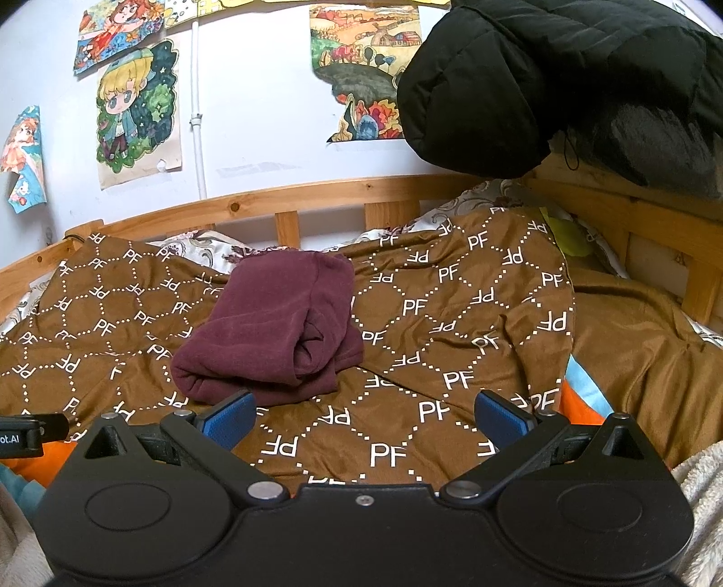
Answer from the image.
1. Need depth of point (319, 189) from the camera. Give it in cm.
I'd say 67.3 centimetres.
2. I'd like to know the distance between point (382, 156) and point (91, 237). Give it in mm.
My estimate is 658 millimetres.
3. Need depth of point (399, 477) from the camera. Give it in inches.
Looks like 10.3 inches.
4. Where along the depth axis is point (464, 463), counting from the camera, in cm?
Estimated at 25.8 centimetres.
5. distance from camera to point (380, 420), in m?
0.325 metres.
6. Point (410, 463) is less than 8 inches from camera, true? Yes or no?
No.
